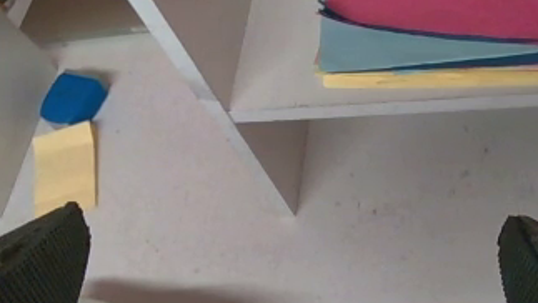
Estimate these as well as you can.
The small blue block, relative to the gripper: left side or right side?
left
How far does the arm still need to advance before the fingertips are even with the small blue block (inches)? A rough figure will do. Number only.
11
